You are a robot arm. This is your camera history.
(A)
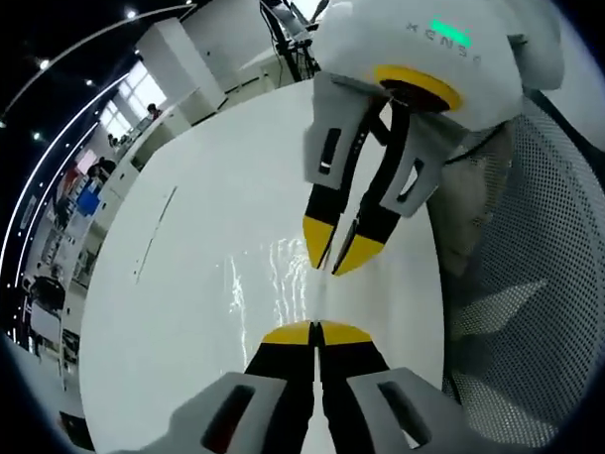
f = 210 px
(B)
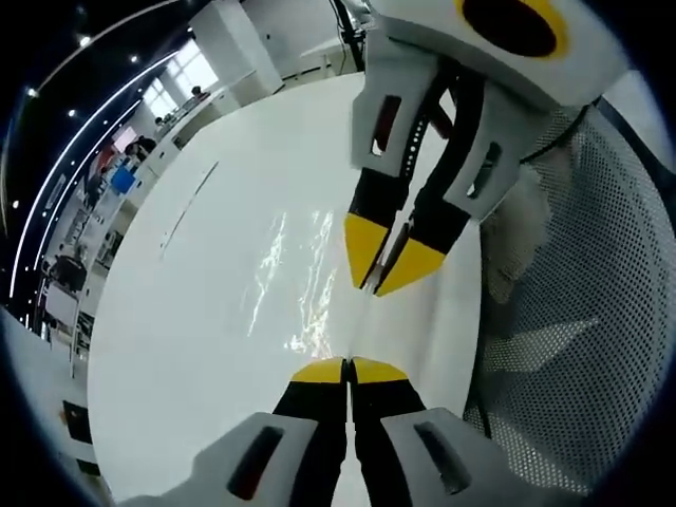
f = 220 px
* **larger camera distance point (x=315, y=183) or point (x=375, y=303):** point (x=315, y=183)
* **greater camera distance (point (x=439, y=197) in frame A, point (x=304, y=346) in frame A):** point (x=439, y=197) in frame A
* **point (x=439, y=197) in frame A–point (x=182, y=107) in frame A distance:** 3.801 m
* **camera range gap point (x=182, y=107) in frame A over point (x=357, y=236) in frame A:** 2.509 m
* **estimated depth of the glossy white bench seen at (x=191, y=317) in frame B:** 0.280 m
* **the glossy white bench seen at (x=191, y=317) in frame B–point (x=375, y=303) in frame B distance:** 0.281 m
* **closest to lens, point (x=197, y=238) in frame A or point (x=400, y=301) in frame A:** point (x=400, y=301) in frame A
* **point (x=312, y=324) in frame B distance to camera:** 0.220 m
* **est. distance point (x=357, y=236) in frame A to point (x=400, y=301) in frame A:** 0.108 m
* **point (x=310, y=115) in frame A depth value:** 0.452 m
